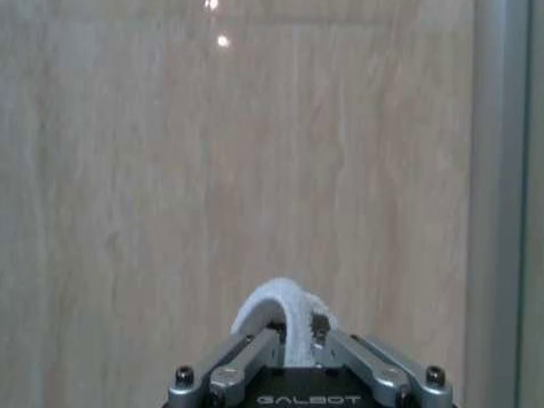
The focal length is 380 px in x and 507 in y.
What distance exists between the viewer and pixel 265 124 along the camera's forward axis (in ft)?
1.133

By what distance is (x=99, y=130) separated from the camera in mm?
344

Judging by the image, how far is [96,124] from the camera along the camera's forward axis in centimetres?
34.4

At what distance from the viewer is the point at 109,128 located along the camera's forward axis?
13.56 inches

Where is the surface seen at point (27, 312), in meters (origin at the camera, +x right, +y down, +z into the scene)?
(-0.230, 0.076, 0.350)

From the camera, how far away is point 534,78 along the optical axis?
0.327 m

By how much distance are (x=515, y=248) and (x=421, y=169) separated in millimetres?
99

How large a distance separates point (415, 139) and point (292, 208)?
12.4 centimetres

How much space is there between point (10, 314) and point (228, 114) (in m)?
0.247

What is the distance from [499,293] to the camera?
34.0 centimetres

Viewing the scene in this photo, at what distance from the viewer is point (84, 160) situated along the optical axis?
1.133 feet

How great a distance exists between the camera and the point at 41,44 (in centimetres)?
34.0

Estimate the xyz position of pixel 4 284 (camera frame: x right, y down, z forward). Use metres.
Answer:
(-0.250, 0.056, 0.349)

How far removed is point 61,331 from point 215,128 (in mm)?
204

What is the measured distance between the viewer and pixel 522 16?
32.6 cm

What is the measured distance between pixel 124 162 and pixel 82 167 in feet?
0.129

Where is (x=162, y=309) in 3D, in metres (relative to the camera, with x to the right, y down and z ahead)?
(-0.103, 0.074, 0.352)

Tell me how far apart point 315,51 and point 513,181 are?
19.9 centimetres
